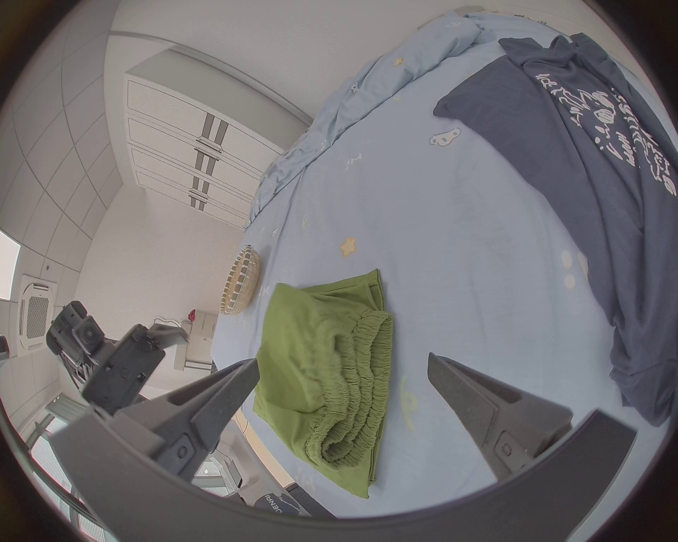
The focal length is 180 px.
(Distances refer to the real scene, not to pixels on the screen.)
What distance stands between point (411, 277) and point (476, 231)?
0.283ft

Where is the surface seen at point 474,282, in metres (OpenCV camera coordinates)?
(0.127, 0.010, 0.148)

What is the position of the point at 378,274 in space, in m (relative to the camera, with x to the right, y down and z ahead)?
(0.050, 0.003, 0.232)

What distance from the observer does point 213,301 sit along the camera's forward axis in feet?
9.324

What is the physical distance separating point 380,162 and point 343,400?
38.5 cm

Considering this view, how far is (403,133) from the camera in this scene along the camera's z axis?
0.967ft

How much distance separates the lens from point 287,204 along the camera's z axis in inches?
25.66

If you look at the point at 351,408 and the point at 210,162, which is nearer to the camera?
the point at 351,408

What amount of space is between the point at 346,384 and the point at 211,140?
1.752 m

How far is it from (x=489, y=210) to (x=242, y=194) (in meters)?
2.041

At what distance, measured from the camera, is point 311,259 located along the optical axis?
385 millimetres

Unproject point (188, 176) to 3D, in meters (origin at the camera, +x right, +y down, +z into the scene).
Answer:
(-1.531, -0.968, 1.410)

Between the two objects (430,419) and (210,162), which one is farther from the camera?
(210,162)

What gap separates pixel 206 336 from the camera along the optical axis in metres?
2.667

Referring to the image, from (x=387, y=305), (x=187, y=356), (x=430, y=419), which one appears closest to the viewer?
(x=430, y=419)

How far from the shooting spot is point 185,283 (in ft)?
8.125

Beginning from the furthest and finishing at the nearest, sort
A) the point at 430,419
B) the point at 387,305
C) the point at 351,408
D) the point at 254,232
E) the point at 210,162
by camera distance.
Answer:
the point at 210,162 > the point at 254,232 > the point at 387,305 > the point at 351,408 > the point at 430,419

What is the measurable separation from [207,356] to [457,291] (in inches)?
154.41

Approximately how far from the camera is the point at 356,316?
0.211m

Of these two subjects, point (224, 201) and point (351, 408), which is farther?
point (224, 201)

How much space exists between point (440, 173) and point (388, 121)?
0.849ft

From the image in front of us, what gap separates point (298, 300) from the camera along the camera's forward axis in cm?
21.6

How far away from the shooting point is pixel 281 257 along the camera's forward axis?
1.691ft
